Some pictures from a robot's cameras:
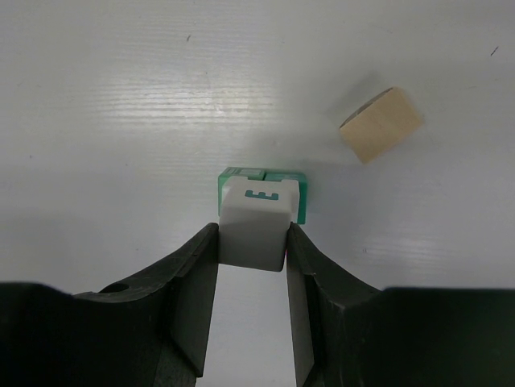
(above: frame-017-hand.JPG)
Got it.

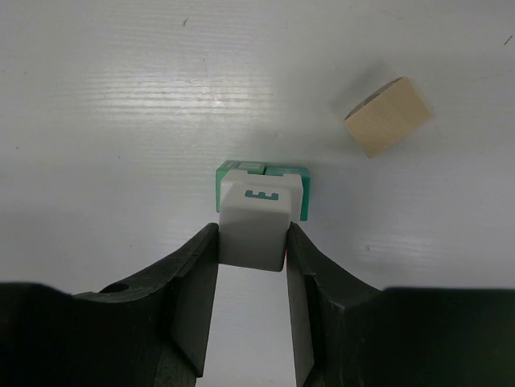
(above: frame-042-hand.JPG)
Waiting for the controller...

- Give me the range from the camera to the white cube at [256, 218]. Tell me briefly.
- I'd estimate 0.134 meters.
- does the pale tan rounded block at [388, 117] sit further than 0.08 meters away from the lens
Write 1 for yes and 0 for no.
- 1
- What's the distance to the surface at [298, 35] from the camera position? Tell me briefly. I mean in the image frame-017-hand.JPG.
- It's 0.212 meters away.
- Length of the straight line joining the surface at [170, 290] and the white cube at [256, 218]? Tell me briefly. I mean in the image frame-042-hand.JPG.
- Just about 0.064 meters.
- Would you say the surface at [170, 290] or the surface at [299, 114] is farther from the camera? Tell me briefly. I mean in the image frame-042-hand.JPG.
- The surface at [299, 114] sits farther back.
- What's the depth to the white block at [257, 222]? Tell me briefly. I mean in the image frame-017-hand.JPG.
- 0.135 meters from the camera.
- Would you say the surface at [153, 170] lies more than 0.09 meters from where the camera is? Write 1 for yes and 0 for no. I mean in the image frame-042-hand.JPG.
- 1
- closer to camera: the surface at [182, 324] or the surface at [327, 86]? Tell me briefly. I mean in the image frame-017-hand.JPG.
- Pretty sure it's the surface at [182, 324].
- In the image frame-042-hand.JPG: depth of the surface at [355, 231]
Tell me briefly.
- 0.235 meters, roughly.
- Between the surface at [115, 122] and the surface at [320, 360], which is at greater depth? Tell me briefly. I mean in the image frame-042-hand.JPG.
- The surface at [115, 122] is farther.
